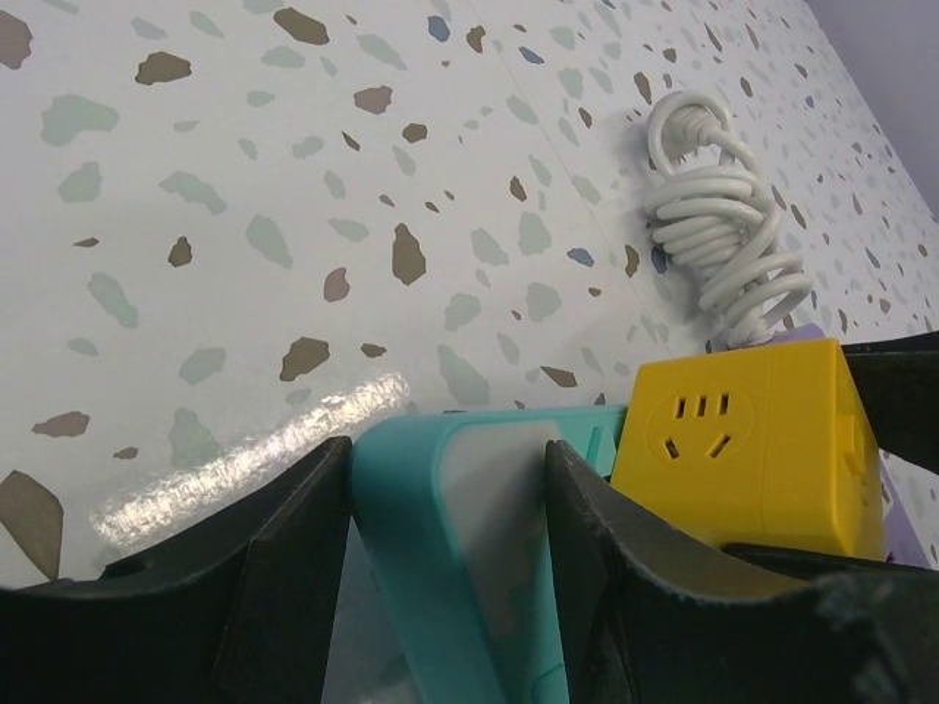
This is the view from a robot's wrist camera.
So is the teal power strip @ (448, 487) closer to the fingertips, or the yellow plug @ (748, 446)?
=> The teal power strip
